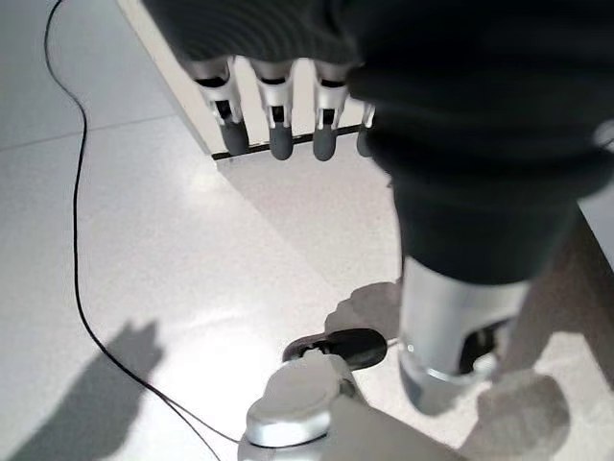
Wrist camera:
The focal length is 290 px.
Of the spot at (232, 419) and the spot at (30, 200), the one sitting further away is the spot at (30, 200).
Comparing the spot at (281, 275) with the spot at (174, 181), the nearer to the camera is the spot at (281, 275).
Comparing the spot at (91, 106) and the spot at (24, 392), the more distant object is the spot at (91, 106).
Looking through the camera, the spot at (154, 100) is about 70 centimeters away.
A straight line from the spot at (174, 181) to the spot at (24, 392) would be 48 centimeters long.
